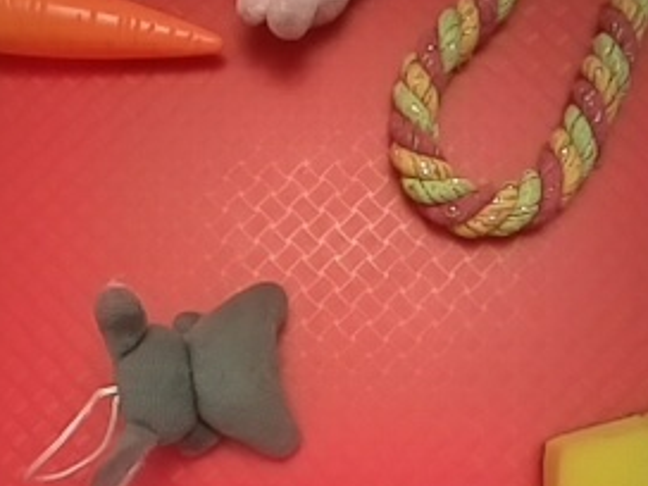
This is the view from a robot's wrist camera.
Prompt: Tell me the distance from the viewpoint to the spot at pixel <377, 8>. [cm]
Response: 31.3

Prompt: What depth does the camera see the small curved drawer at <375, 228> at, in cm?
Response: No small curved drawer in view

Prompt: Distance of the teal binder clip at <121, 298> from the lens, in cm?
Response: Can't see any teal binder clip

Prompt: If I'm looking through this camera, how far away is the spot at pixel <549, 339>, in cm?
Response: 28.4

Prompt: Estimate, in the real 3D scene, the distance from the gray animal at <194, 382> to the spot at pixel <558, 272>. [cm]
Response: 13.8

